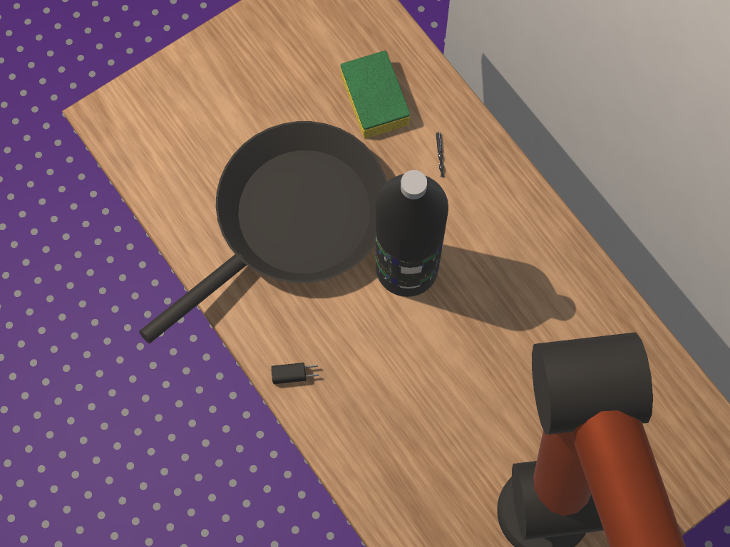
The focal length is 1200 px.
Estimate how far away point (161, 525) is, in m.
2.42
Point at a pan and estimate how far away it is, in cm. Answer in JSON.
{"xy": [291, 210], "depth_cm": 168.9}
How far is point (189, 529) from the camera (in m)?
2.42
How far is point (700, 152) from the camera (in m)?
1.79
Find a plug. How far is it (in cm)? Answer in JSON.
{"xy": [290, 372], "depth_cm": 159.8}
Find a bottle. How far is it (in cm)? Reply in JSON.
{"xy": [410, 233], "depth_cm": 142.3}
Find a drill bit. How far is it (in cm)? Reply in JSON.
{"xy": [440, 152], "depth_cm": 171.3}
